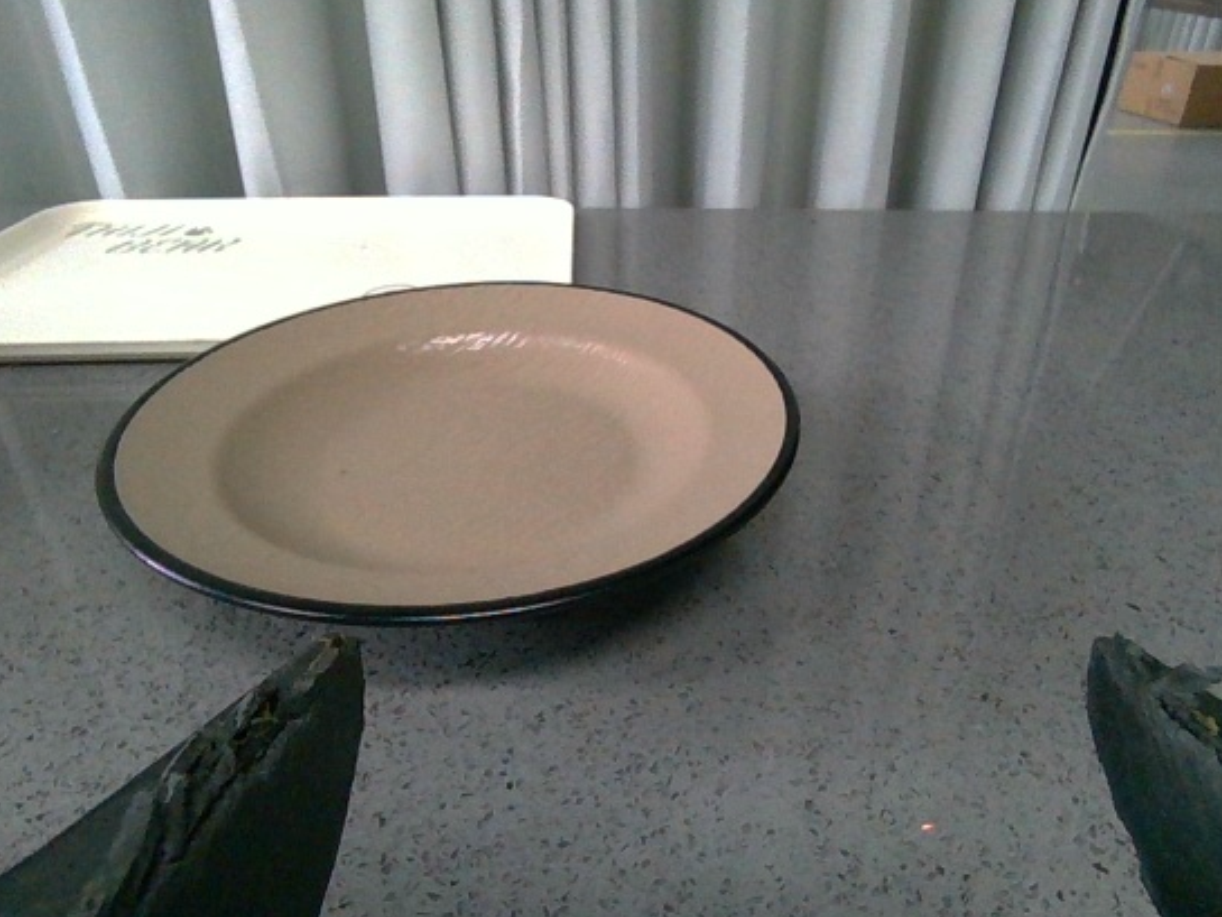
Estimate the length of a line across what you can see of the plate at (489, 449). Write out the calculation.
Real size ≈ 21.2 cm
Edge pixels: (100, 481), (797, 423)
Size in pixels = √((797 - 100)² + (481 - 423)²) = 699 px
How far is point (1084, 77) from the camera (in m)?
0.67
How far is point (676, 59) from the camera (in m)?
0.68
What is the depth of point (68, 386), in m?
0.42
